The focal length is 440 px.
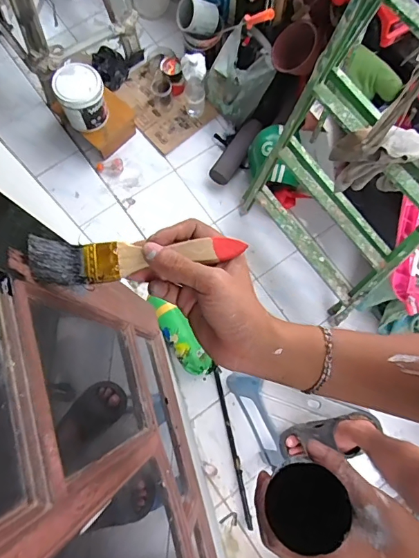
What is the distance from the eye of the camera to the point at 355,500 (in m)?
0.328

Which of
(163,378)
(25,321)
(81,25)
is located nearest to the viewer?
(25,321)

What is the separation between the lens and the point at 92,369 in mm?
1808

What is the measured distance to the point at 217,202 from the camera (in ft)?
6.267

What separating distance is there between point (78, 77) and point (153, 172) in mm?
471

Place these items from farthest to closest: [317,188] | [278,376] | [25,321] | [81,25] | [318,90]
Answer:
[81,25] → [317,188] → [318,90] → [278,376] → [25,321]

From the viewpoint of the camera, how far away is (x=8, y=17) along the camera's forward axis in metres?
1.870

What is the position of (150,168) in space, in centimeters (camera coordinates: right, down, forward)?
(-25.9, -48.7, 191.9)

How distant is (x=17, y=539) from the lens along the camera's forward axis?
0.704 ft

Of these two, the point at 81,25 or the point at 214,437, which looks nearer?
the point at 214,437

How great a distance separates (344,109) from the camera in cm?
106.8

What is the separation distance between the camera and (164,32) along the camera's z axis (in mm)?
2125

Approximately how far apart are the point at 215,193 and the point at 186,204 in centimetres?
13.5

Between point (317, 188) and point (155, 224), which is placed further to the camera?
point (155, 224)

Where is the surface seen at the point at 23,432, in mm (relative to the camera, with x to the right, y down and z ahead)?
(-111, 92, 261)

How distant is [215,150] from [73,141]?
642mm

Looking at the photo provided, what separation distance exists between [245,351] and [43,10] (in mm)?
2359

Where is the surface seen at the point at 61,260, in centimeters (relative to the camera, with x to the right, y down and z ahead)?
(-11.5, -1.5, 34.0)

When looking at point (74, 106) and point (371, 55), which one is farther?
point (74, 106)

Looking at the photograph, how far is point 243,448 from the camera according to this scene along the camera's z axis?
1601mm

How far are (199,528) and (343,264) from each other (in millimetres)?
1383

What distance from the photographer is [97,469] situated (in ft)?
1.140

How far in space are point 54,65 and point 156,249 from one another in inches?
68.52
